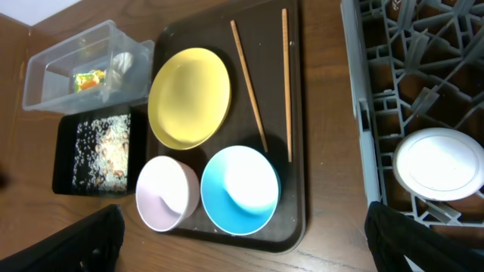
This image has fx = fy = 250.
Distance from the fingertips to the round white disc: 7.2 inches.
